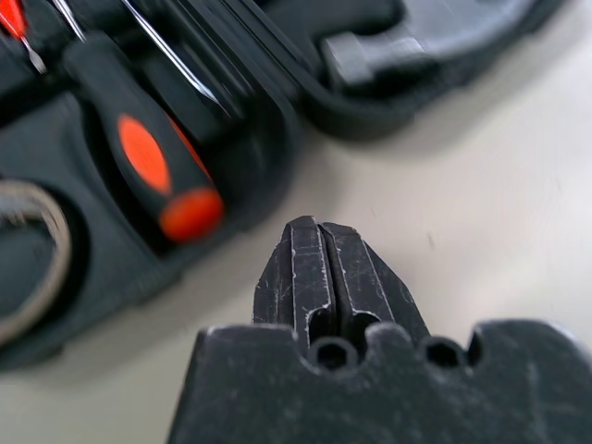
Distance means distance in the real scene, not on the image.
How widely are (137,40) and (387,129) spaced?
0.110m

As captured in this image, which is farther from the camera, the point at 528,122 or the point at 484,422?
the point at 528,122

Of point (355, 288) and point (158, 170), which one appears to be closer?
point (355, 288)

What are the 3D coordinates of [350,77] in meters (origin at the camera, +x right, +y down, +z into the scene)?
(0.022, -0.054, 0.138)

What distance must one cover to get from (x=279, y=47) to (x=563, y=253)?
134mm

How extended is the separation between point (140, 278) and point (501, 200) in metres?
0.139

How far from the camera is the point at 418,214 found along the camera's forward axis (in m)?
0.146

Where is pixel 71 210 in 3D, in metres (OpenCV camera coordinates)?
(-0.074, -0.004, 0.124)

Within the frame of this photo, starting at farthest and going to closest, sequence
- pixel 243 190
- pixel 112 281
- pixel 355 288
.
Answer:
1. pixel 243 190
2. pixel 112 281
3. pixel 355 288

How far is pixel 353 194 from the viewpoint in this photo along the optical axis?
0.148 meters

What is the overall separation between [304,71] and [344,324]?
0.340ft

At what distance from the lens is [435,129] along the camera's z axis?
0.523 feet

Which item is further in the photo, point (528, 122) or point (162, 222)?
point (528, 122)

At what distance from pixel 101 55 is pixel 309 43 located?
80 mm

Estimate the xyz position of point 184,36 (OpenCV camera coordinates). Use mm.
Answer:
(-44, -76, 151)

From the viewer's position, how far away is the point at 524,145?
0.157 metres

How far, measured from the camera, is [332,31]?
0.144 m

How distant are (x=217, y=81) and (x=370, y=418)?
133 mm

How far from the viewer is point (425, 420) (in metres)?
0.041

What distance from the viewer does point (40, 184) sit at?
0.128 m

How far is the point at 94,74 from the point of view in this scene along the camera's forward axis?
13.9cm

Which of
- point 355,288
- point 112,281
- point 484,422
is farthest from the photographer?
point 112,281

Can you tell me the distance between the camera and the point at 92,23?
0.152m
